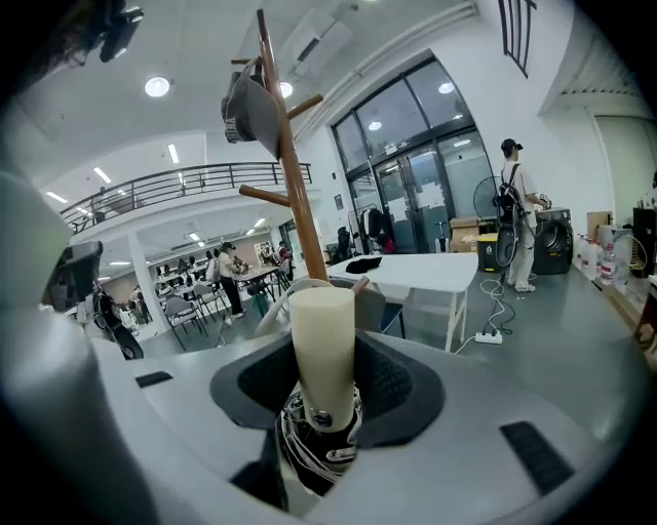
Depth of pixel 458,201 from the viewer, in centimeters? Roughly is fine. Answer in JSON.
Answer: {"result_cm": 248}
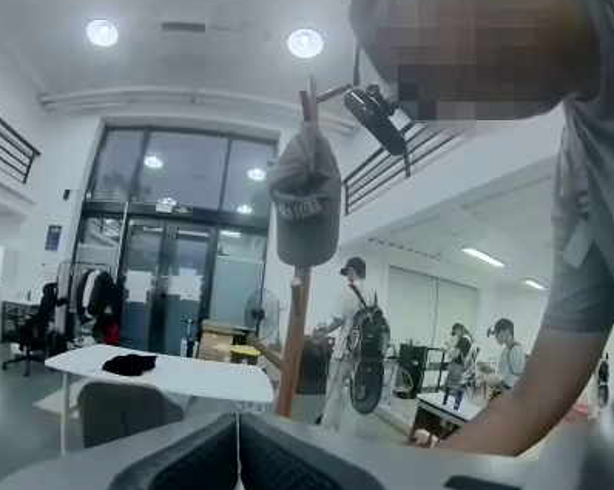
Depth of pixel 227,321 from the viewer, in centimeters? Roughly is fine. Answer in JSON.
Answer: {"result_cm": 365}
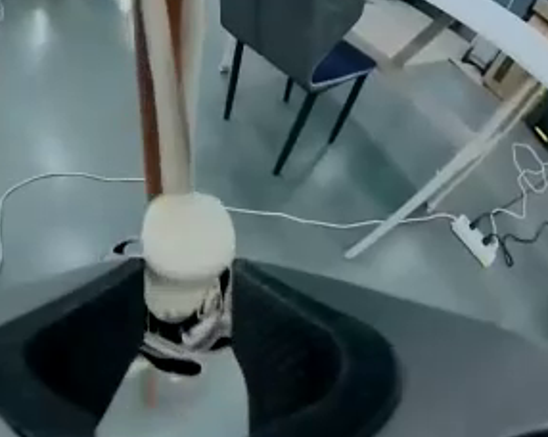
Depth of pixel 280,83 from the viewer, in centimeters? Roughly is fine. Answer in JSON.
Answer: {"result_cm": 141}
